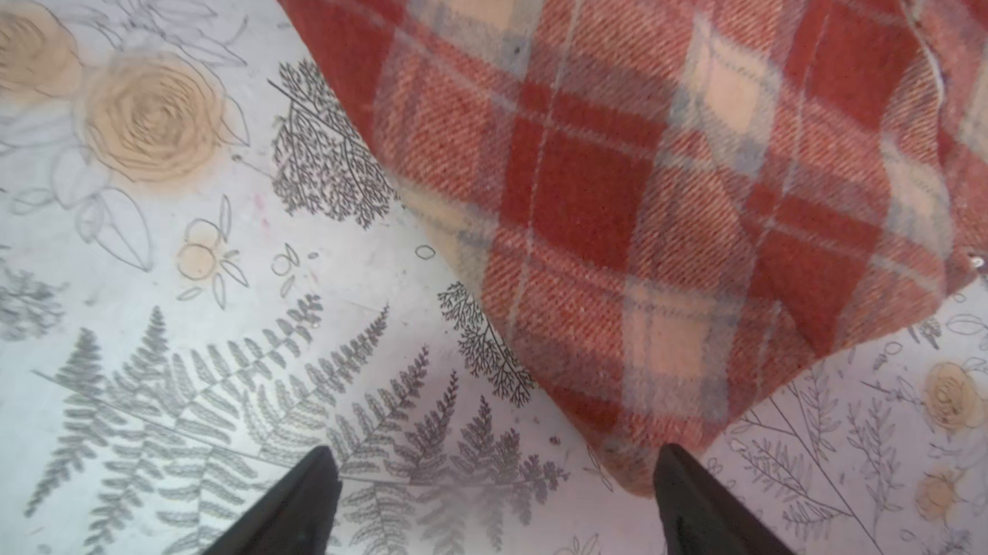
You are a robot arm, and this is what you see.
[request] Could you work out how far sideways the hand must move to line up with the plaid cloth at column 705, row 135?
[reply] Right: 6.8 centimetres
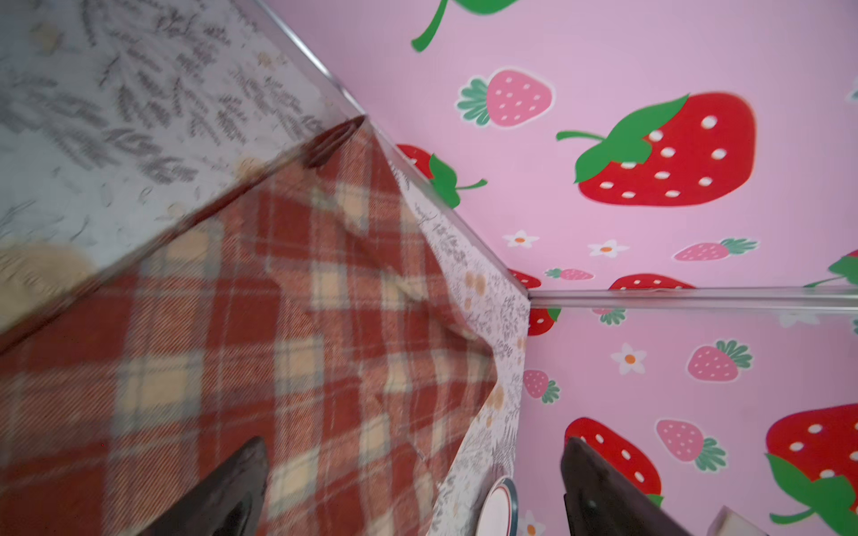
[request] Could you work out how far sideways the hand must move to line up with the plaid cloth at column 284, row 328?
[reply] Left: 11.3 centimetres
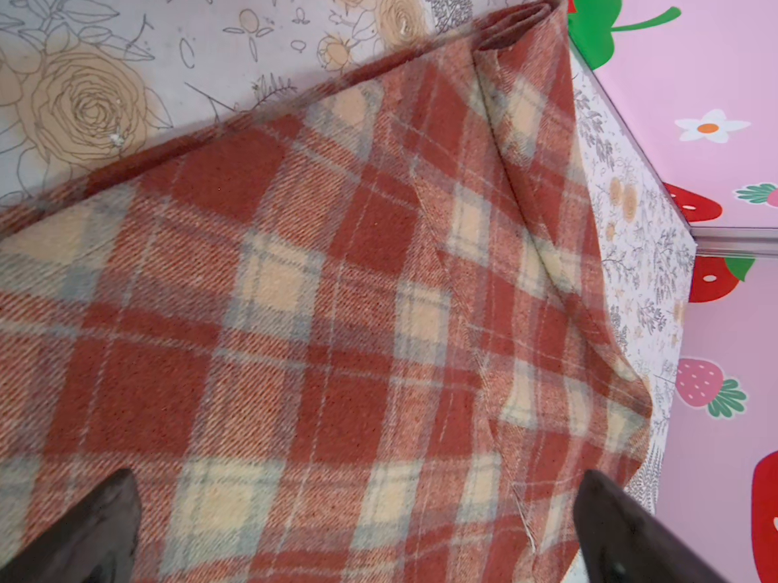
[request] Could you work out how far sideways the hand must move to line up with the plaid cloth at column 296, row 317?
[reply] Left: 2.9 centimetres
